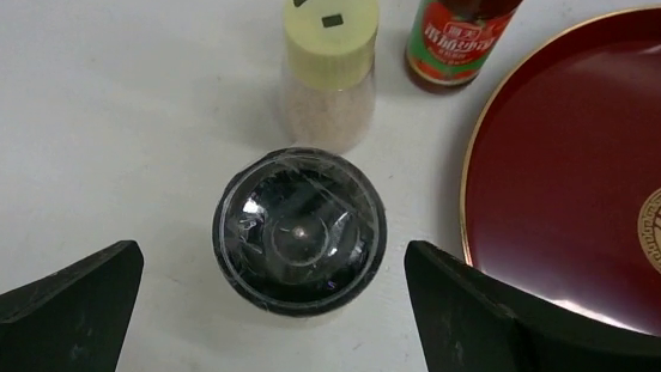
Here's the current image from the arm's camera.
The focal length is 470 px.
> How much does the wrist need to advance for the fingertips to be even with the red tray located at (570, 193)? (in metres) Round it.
~0.11m.
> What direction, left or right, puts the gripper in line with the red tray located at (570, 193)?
Right.
